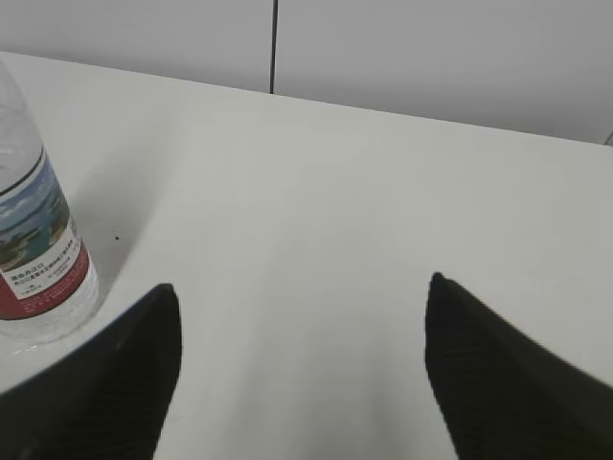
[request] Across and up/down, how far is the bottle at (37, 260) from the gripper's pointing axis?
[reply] Left: 13 cm and down: 4 cm.
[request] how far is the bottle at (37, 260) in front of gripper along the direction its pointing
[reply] Approximately 10 cm.
